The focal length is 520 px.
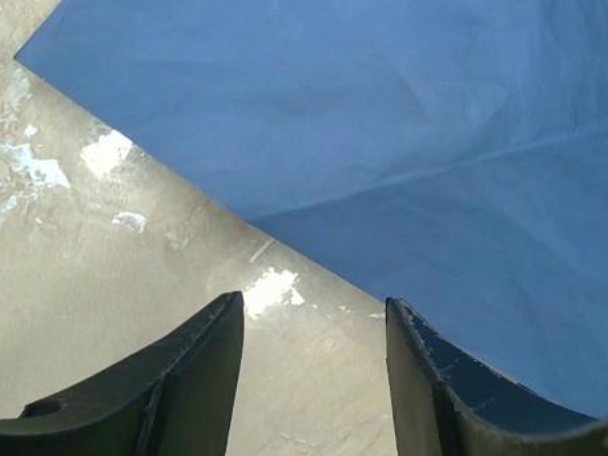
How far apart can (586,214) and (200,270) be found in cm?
18.8

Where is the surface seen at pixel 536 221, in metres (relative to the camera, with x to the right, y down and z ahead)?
(0.109, -0.003, 0.234)

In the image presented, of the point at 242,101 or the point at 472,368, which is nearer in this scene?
the point at 472,368

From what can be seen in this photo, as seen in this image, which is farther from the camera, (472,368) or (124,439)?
(472,368)

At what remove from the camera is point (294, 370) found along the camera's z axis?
0.27 meters

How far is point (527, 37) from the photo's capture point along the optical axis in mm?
240

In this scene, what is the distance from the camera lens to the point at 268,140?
0.711 ft

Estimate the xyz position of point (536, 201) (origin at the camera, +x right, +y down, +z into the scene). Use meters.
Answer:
(0.110, -0.013, 0.238)

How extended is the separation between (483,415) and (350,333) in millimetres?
206

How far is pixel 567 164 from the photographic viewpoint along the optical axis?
0.25m

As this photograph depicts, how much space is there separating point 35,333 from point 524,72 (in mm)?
263

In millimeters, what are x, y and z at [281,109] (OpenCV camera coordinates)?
(-9, -50, 218)

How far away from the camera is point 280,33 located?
21.9cm

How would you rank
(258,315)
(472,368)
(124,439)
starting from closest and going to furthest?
(124,439) < (472,368) < (258,315)

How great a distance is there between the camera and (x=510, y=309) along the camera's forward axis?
21.9 centimetres

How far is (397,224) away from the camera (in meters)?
0.22

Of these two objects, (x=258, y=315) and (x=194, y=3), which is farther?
(x=258, y=315)

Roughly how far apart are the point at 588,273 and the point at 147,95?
0.680 ft

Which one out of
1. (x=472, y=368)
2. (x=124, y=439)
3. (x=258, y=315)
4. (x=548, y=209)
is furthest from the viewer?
(x=258, y=315)

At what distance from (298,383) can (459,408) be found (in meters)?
0.21

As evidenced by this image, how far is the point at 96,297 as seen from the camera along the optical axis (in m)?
0.25

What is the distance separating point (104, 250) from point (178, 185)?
4.6 cm

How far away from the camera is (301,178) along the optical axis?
0.22 metres
